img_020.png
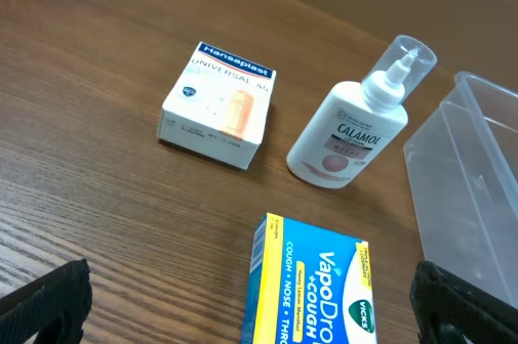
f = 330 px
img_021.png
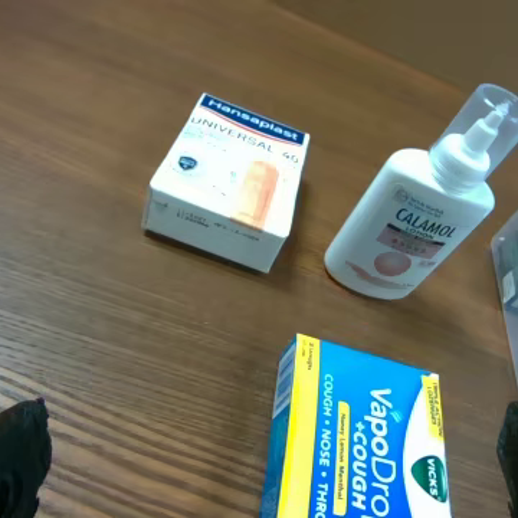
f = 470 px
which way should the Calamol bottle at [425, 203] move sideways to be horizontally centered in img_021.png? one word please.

left

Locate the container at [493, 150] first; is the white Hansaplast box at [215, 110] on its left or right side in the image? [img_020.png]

left

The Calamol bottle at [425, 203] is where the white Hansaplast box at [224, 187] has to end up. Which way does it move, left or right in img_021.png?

right

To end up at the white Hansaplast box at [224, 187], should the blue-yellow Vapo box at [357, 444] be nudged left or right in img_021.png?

left

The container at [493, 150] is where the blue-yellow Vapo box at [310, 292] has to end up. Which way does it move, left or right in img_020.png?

right

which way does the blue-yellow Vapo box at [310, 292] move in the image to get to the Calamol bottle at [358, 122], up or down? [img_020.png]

up

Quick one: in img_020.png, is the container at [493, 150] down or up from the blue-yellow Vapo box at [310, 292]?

up

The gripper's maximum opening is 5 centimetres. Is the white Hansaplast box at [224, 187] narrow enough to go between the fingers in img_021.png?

no

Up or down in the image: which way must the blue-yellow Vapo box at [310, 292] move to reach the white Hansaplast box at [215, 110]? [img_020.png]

up

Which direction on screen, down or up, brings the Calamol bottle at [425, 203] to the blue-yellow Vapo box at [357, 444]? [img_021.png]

down

